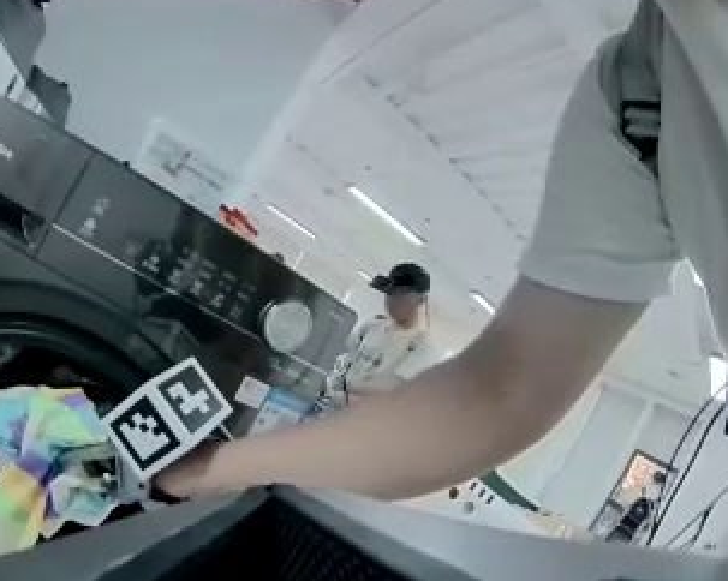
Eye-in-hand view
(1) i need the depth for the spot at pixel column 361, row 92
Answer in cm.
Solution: 251.7 cm.
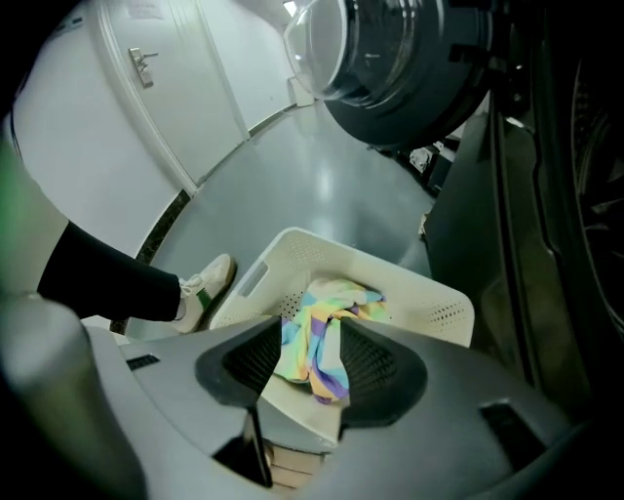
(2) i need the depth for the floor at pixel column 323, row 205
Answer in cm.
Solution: 52.3 cm.
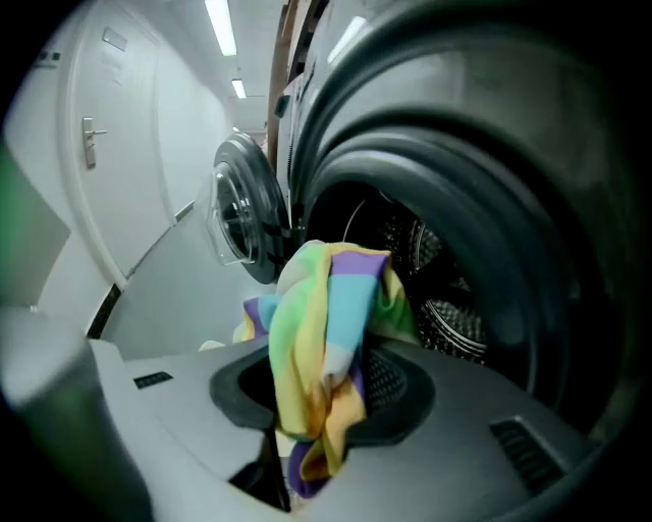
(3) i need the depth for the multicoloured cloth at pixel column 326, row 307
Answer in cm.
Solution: 8.4 cm.
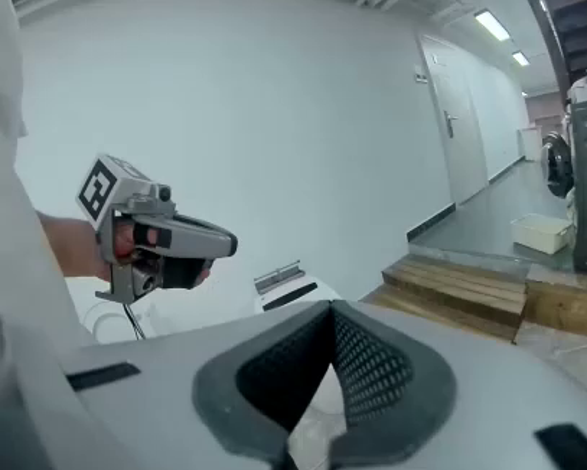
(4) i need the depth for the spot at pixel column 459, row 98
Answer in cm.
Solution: 181.5 cm.
